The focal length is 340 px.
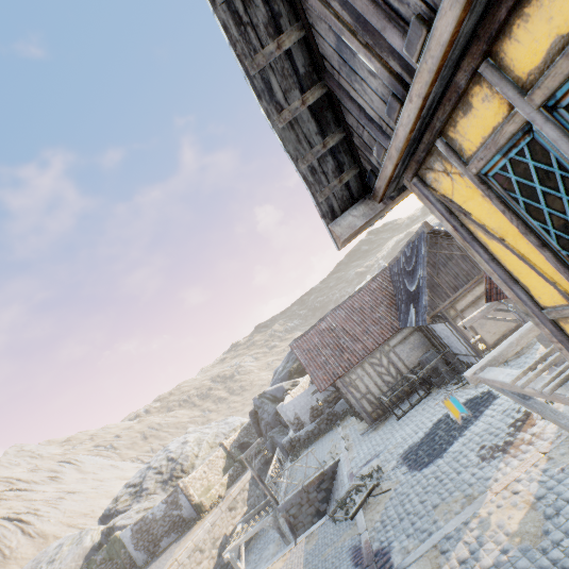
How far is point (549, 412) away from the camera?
4.74 m

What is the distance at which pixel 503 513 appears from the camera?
6739 millimetres

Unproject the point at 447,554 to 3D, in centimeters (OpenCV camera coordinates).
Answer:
(341, 565, 680)

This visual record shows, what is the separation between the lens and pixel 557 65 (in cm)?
173

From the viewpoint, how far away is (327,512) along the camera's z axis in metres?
16.1

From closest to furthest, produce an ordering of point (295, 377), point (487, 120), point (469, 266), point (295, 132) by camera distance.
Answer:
point (487, 120)
point (295, 132)
point (469, 266)
point (295, 377)

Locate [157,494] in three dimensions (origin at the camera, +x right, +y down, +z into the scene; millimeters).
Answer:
(-12317, 20543, 32702)

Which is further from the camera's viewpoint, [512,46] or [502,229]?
[502,229]

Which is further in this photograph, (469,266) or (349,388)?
(349,388)

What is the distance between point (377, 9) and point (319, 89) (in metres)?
1.12

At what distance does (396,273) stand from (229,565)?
2240cm

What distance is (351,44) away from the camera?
8.38 feet

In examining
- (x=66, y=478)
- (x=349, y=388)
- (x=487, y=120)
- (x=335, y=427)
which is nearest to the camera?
(x=487, y=120)

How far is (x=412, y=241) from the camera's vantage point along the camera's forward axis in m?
15.5

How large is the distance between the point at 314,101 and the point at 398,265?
53.0 ft

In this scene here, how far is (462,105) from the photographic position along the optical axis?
2440mm

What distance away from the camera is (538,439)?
7898mm

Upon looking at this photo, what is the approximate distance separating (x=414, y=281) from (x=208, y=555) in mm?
22310

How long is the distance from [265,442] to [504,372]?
100ft

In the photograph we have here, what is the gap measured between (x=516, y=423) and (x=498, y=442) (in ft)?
2.53

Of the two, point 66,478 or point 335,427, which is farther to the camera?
point 66,478

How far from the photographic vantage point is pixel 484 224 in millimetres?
3062

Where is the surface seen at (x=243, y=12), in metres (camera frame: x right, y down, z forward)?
(-0.32, -2.11, 2.74)
